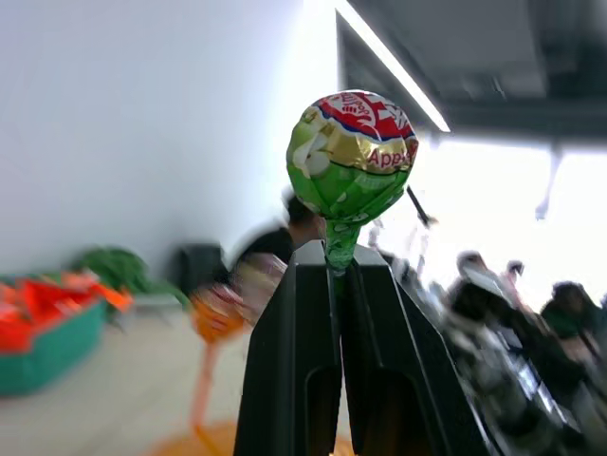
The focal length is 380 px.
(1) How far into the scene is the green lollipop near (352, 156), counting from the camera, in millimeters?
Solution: 70
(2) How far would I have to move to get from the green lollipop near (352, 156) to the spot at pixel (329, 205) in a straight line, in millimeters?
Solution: 11
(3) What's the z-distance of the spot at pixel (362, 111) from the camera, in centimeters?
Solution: 7.5
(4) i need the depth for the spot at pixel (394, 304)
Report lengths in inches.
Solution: 2.7
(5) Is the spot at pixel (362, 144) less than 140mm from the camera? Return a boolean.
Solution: True
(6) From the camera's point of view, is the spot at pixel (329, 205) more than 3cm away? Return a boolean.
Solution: True
